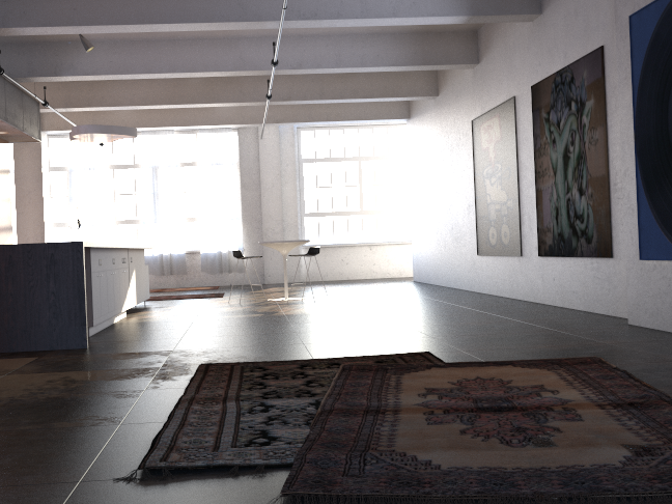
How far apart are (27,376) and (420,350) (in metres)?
2.87

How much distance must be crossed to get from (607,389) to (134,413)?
2416 mm

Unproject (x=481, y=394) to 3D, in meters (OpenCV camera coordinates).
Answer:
(0.74, 0.72, 4.68)

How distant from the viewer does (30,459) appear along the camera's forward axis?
369cm

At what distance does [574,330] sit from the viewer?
26.3 feet

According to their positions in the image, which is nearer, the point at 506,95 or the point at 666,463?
the point at 666,463

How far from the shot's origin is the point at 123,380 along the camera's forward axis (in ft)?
19.6

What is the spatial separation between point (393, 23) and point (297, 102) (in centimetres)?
575

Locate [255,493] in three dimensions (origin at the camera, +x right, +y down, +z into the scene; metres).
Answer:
(-0.27, 0.80, 3.06)

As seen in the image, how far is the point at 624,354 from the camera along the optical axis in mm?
6273

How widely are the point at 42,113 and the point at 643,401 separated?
16.7 metres

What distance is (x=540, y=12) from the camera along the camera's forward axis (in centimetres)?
1097

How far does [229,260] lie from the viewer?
21.8 m

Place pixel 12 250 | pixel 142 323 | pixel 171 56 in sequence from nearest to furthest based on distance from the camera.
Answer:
pixel 12 250 → pixel 142 323 → pixel 171 56

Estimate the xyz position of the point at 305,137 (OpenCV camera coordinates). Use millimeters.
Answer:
(-753, -2798, 22391)

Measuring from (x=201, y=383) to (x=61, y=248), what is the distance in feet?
10.4

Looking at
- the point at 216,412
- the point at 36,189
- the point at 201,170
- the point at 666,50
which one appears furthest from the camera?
the point at 201,170

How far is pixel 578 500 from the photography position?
9.33 feet

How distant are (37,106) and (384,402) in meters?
11.5

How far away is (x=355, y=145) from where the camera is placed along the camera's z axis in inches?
886

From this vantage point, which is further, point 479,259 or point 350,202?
point 350,202

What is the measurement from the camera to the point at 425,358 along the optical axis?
20.9 feet

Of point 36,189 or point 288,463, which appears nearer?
point 288,463
